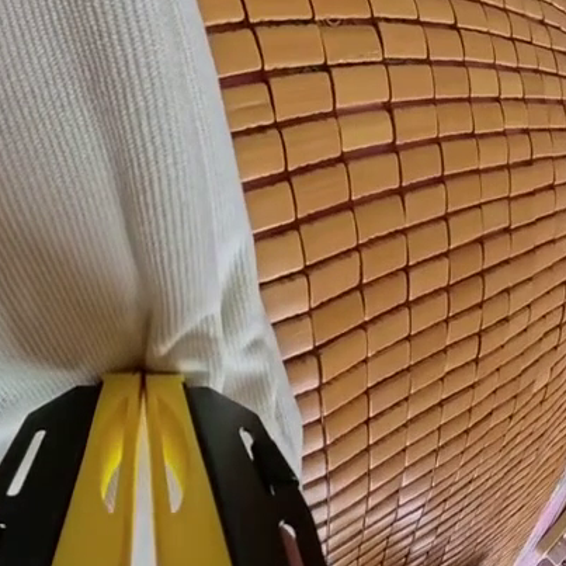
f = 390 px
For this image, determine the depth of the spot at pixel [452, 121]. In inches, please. 9.9 inches
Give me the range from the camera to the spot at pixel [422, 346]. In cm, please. 28.4 centimetres
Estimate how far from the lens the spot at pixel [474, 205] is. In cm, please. 28.0 centimetres
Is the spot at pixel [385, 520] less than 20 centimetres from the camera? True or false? false
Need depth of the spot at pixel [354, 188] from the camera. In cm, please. 22.1 centimetres
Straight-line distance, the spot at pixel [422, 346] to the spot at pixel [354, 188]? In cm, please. 12.8 centimetres
